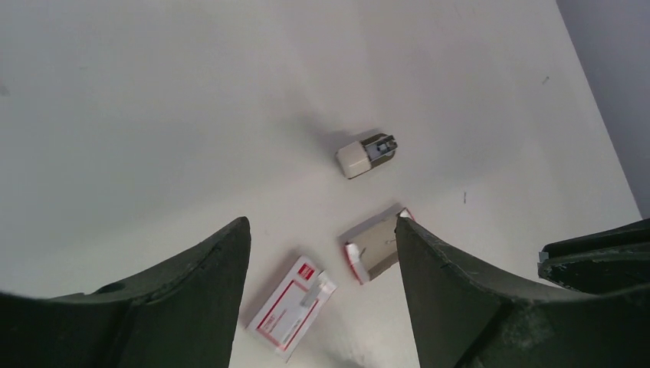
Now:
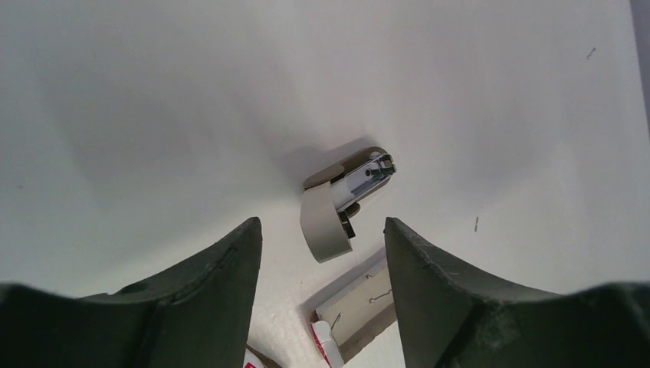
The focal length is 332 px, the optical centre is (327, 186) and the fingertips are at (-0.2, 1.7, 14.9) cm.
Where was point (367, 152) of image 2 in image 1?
[377, 135]
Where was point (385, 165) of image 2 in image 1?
[389, 144]
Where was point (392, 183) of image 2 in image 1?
[396, 159]
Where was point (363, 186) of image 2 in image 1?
[377, 157]
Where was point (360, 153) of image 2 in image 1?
[372, 136]
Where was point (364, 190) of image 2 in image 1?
[378, 160]
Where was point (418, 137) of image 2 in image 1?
[413, 131]
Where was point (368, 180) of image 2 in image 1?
[379, 153]
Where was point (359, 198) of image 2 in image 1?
[374, 166]
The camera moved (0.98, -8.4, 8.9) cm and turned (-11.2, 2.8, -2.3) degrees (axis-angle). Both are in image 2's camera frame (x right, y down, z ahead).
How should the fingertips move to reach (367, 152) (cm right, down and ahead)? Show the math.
In image 1: (377, 135)
Lens distortion: small
Corrected for the turn = (377, 135) rotated by (11.2, -2.8, 2.3) degrees = (366, 68)
Shift in y = 68 - 152 = -84 px
Pixels from centre = 68 - 186 = -118 px
Depth = (focal length · move down - pixels from centre · move ahead) / shift = (332 · (-8.4) - (-118) · 8.9) / (-84) = (-2788.8 - (-1050.2)) / (-84) = -1738.6 / (-84) = 20.7 cm
Right of the camera = (x - centre x) · depth / focal length = (367 - 327) · 20.7 / 332 = 2.5 cm
Down from the camera = (y - centre y) · depth / focal length = (152 - 186) · 20.7 / 332 = -2.1 cm
From the fingertips = (right, down, depth) - fingertips = (2.5, -2.1, 20.7) - (-0.2, 1.7, 14.9) = (2.7, -3.8, 5.8) cm
Between the fingers? no
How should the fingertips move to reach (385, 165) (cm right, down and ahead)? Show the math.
In image 1: (389, 144)
Lens distortion: small
Corrected for the turn = (389, 144) rotated by (11.2, -2.8, 2.3) degrees = (378, 78)
Shift in y = 78 - 165 = -87 px
Pixels from centre = 78 - 186 = -108 px
Depth = (focal length · move down - pixels from centre · move ahead) / shift = (332 · (-8.4) - (-108) · 8.9) / (-87) = (-2788.8 - (-961.2)) / (-87) = -1827.6 / (-87) = 21.0 cm
Right of the camera = (x - centre x) · depth / focal length = (385 - 327) · 21.0 / 332 = 3.7 cm
Down from the camera = (y - centre y) · depth / focal length = (165 - 186) · 21.0 / 332 = -1.3 cm
From the fingertips = (right, down, depth) - fingertips = (3.7, -1.3, 21.0) - (-0.2, 1.7, 14.9) = (3.9, -3.0, 6.1) cm
Between the fingers? no
